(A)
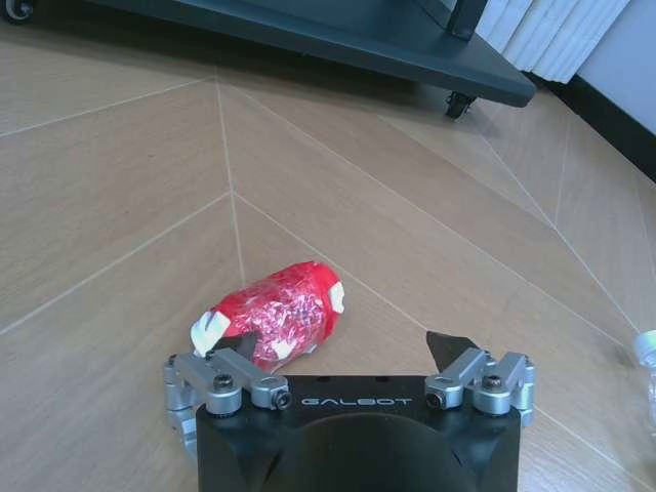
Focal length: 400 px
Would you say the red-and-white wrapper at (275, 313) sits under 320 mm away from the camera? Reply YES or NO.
YES
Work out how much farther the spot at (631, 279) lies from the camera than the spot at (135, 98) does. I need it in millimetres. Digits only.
99
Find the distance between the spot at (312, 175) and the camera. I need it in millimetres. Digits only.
403
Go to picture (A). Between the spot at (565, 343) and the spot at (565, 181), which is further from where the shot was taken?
spot at (565, 181)
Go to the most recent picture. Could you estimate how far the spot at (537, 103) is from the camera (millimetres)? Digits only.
854
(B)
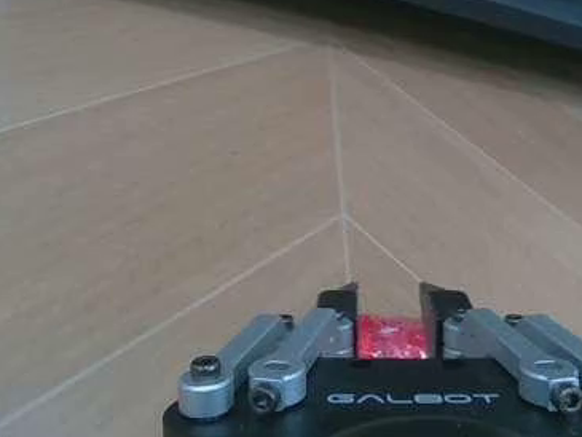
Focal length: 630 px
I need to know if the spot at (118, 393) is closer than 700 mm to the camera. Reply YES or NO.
YES
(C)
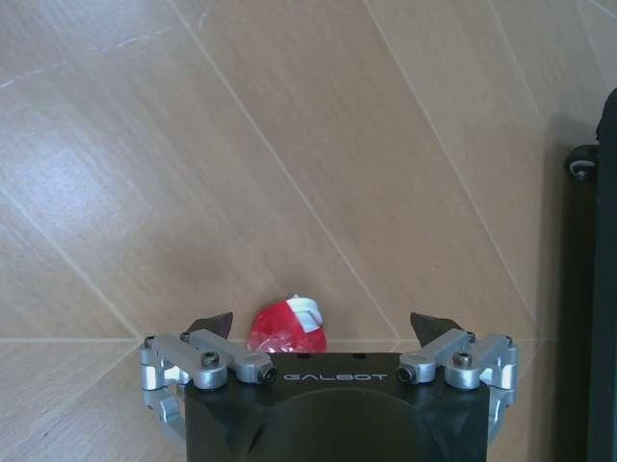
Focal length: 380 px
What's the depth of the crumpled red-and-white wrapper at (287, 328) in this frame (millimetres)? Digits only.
243
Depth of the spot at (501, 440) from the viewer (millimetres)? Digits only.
380
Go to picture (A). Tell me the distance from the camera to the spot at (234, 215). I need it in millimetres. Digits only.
329
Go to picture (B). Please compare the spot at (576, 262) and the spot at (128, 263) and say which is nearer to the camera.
spot at (128, 263)
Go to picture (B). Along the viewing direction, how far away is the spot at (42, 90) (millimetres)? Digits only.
373
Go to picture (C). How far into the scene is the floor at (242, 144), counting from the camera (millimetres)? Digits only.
262
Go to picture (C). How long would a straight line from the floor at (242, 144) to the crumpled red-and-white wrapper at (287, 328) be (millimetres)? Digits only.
129
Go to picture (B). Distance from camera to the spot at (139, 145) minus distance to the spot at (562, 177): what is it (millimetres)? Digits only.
-92
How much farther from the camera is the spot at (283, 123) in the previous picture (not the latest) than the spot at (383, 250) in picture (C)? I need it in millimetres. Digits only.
97
